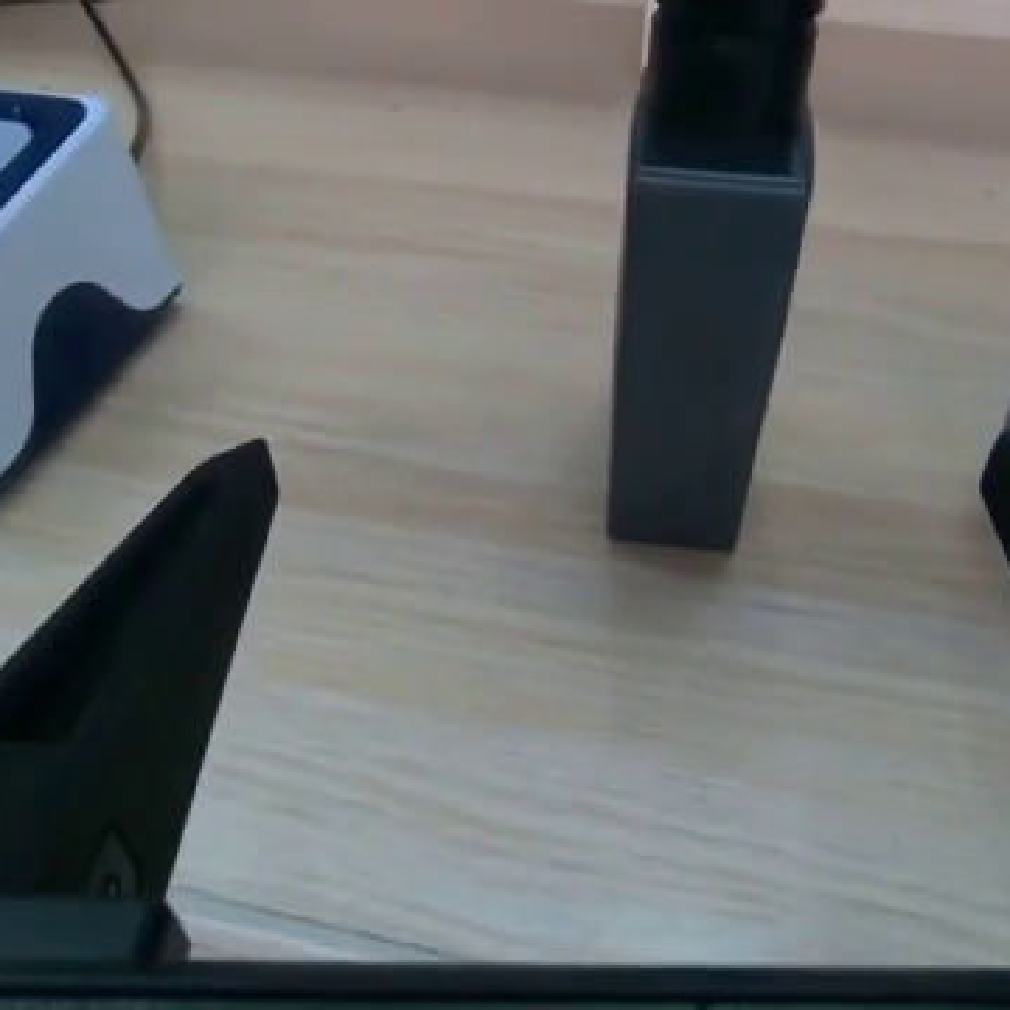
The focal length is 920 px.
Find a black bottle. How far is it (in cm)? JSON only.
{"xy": [725, 136], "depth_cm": 16.7}
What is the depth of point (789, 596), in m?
0.231
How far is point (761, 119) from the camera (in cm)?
16.4
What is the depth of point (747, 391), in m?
0.194
